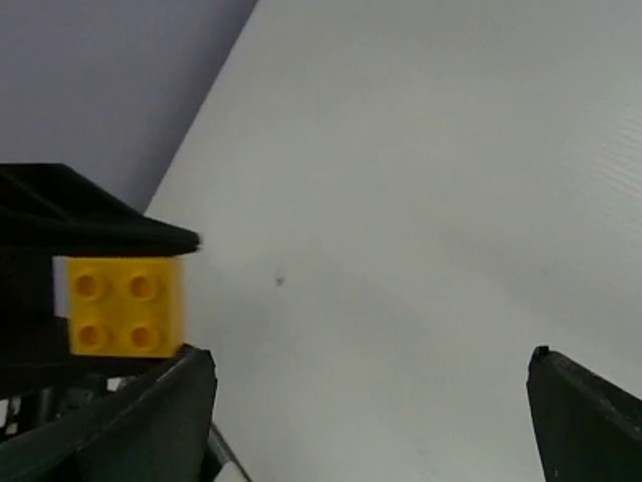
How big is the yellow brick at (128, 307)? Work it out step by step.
Actual span ≈ 3.4 cm
Edges: (69, 307), (183, 307)
Apparent span = 183 - 69 = 114 px
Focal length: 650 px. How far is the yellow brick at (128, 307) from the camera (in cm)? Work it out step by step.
Distance = focal length · actual span / apparent span = 650 · 3.4 / 114 = 19.4 cm
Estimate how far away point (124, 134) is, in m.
0.762
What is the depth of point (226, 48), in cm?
78.6
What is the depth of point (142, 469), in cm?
10.6
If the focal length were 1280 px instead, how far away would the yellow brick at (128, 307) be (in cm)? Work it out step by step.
Distance = focal length · actual span / apparent span = 1280 · 3.4 / 114 = 38.2 cm
